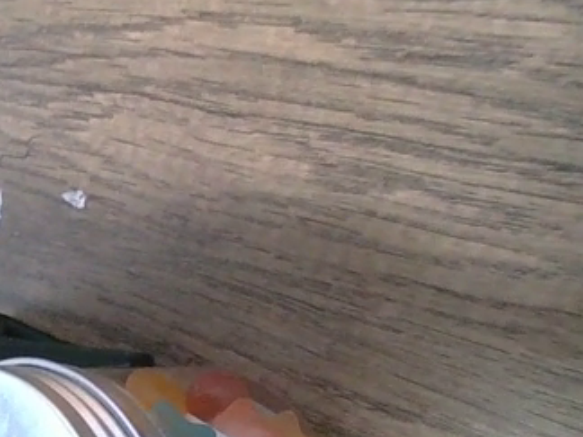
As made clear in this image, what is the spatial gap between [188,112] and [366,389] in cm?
8.6

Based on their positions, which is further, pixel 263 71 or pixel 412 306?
pixel 263 71

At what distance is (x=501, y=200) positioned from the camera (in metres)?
0.14

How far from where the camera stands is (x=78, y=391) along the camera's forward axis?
11.5cm

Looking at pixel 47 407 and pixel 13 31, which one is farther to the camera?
pixel 13 31

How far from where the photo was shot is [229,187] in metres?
0.18

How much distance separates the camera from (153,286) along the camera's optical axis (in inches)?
7.36

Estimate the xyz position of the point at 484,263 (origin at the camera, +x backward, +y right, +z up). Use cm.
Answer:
(-14.5, 3.8, -0.9)

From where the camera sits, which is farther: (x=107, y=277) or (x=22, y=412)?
(x=107, y=277)

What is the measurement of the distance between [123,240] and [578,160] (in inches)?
4.53

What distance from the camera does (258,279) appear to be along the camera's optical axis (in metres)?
0.17

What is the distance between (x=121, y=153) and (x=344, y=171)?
0.231 ft

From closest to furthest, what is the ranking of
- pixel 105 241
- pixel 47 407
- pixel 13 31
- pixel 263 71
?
pixel 47 407 → pixel 263 71 → pixel 105 241 → pixel 13 31

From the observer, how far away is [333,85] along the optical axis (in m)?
0.17

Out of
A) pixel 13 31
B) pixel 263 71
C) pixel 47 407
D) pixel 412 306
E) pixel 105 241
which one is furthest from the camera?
pixel 13 31

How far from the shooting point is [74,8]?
215 mm

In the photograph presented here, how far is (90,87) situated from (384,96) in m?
0.09

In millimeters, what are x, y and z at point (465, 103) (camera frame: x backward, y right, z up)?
(-151, 34, 23)

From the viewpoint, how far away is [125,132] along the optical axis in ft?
0.65

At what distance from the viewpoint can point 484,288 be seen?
144mm

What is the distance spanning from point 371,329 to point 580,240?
4.4 cm

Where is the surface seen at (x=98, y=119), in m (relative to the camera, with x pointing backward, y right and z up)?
(-0.205, -0.057, 0.029)
